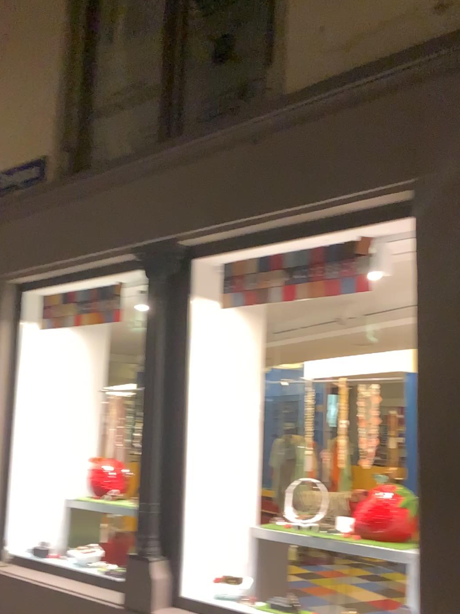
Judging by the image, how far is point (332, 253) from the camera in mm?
3920

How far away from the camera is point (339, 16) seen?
3751 mm

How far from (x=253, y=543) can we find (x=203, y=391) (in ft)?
3.42

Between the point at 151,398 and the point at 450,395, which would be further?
the point at 151,398

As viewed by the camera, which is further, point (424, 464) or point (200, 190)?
point (200, 190)

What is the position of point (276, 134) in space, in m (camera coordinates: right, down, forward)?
(0.26, -0.96, 3.94)

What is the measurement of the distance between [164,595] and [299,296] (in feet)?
6.56

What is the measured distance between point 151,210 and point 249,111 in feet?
3.14

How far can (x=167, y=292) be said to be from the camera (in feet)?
15.0

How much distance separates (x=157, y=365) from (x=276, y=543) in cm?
135

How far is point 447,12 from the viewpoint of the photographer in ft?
10.8

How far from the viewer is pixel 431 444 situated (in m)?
3.05

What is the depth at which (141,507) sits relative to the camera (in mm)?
4415

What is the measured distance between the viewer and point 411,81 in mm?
3379

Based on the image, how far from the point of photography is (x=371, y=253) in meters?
3.80

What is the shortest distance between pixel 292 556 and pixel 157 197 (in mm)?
2419

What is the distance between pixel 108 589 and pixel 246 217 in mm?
2613

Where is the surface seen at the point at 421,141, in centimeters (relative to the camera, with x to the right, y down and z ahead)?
(90, -78, 331)

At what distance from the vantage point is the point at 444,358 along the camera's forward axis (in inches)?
121

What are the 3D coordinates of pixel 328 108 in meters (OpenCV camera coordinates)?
(0.52, -1.04, 3.70)
